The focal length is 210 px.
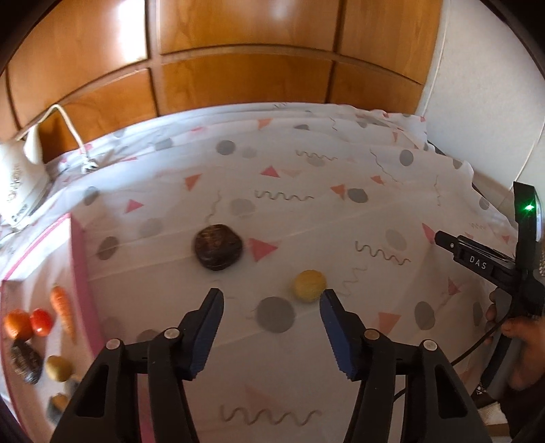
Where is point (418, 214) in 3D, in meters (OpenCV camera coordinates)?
(0.207, -0.031, 0.240)

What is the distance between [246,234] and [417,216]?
231 mm

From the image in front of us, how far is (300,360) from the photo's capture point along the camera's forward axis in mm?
130

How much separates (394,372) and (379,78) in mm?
618

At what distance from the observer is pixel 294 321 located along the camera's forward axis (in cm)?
15.0

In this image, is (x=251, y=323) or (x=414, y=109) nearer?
(x=251, y=323)

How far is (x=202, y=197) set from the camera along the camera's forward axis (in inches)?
8.97

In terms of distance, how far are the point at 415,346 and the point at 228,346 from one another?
0.12 meters

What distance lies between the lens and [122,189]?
0.739 feet

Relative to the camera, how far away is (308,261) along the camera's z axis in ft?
0.61

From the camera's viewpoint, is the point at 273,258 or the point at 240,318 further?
the point at 273,258

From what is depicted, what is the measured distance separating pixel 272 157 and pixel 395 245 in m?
0.20

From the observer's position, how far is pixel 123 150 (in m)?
0.29

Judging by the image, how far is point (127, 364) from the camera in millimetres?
55

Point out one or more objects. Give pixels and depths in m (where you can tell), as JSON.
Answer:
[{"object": "pink-edged tray", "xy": [79, 259]}, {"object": "cream bag", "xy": [20, 177]}, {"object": "dark fruit", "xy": [217, 247], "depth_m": 0.163}, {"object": "counter", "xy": [340, 211], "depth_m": 0.230}, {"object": "white cord", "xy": [73, 129]}, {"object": "white cloth", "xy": [306, 211], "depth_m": 0.226}]

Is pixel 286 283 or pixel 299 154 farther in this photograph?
pixel 299 154

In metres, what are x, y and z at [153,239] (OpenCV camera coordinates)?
(-0.117, 0.003, 0.185)

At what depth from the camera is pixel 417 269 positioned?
0.18 metres
